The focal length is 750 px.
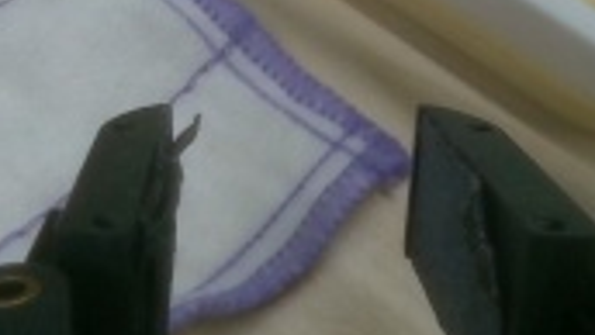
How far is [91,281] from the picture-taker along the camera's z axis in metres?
0.071

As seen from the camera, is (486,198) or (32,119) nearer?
(486,198)

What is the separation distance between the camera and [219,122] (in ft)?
0.518

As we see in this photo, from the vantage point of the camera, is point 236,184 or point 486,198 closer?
point 486,198

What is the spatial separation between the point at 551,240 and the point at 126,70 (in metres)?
0.112

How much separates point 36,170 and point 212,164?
3.7 cm

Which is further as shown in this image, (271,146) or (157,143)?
(271,146)

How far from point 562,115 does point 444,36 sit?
0.095 ft

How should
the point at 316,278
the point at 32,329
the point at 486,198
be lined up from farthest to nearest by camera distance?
the point at 316,278, the point at 486,198, the point at 32,329

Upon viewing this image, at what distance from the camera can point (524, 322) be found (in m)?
0.075

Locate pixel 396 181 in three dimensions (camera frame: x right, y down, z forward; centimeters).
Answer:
(1.9, 0.3, 15.3)

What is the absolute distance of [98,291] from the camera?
7.1 centimetres

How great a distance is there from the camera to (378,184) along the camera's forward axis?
15.2 cm

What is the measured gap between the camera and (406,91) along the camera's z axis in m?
0.161

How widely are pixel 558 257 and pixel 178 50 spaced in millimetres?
110

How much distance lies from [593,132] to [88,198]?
0.114 meters

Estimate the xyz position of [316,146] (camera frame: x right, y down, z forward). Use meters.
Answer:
(0.004, -0.004, 0.155)

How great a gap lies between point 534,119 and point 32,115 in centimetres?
10.5

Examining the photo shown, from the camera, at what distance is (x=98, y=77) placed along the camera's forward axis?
0.162 metres

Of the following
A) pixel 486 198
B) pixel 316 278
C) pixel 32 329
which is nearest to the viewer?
pixel 32 329

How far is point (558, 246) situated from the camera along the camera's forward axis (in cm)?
7.3

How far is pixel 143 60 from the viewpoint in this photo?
0.538 ft

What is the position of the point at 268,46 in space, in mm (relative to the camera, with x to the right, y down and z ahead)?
(-7, -27, 165)
